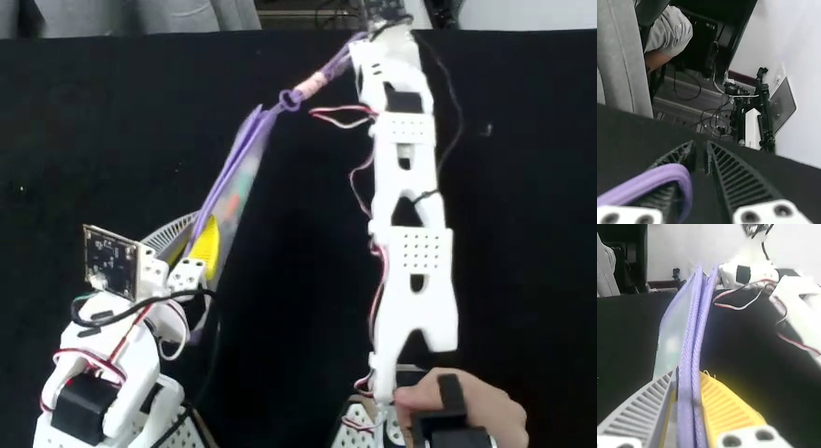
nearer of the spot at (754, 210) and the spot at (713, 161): spot at (754, 210)
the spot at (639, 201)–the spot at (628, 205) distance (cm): 0.4
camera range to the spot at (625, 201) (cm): 8.4
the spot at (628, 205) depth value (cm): 8.4
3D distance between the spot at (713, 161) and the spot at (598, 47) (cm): 44.1
